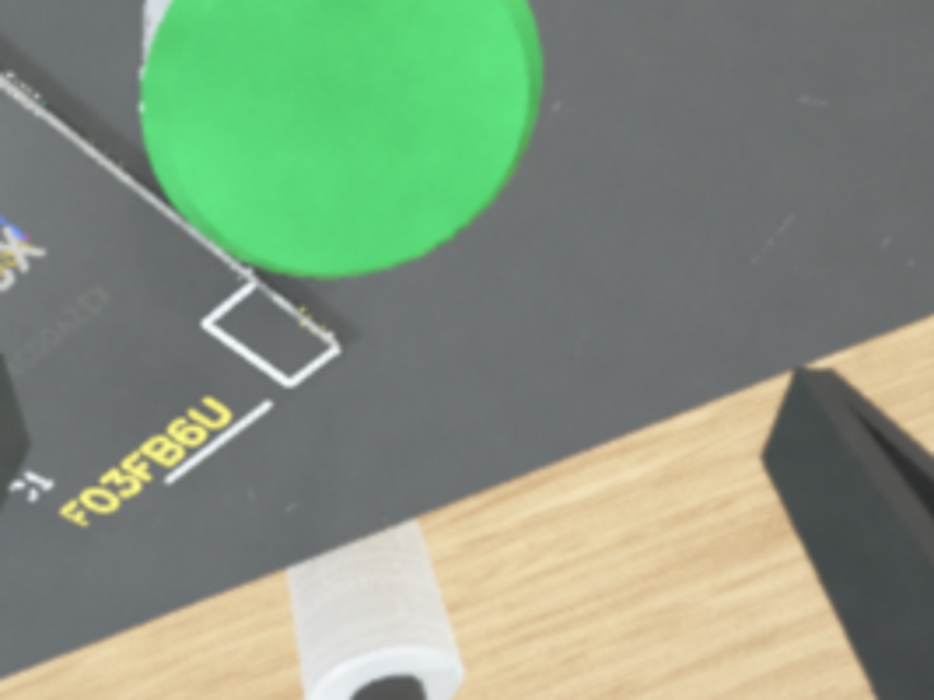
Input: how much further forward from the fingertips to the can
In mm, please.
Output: 54 millimeters
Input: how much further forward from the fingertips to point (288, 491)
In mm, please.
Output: 181 millimeters
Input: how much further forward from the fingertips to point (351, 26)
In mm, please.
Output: 55 millimeters
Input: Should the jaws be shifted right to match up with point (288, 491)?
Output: no
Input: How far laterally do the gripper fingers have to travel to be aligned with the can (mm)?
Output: left 10 millimeters
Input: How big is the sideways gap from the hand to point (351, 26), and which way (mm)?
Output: left 6 millimeters
